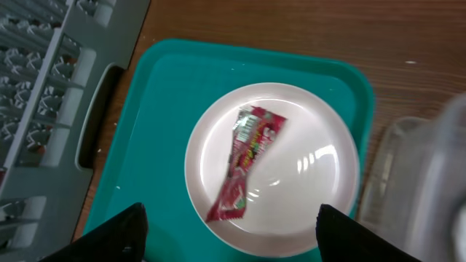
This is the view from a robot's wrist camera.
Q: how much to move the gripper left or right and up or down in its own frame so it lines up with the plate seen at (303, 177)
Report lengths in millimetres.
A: It's 78 millimetres to the right and 82 millimetres down.
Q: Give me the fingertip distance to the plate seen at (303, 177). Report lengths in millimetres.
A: About 180 millimetres straight-line.
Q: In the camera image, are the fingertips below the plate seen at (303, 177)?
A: Yes.
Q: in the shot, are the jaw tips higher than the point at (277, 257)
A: Yes.
